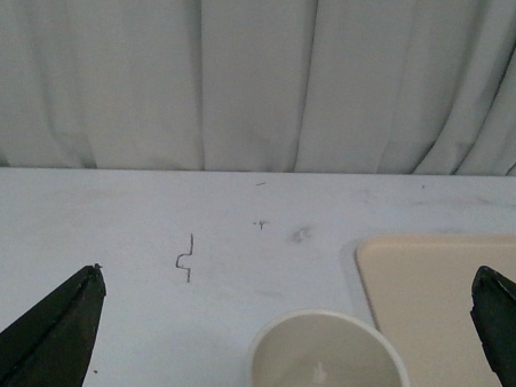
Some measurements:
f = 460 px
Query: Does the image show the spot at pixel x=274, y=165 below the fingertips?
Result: no
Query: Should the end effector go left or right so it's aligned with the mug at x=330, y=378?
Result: right
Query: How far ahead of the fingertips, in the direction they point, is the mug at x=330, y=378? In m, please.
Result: 0.135
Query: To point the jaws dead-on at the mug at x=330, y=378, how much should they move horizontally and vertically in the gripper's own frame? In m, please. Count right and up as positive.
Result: (0.060, -0.234)
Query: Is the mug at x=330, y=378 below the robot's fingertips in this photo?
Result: yes
